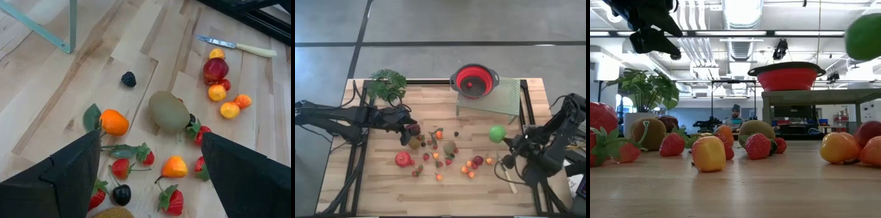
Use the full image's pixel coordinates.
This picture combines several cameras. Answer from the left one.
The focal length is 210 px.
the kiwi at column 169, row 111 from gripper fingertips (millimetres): 214
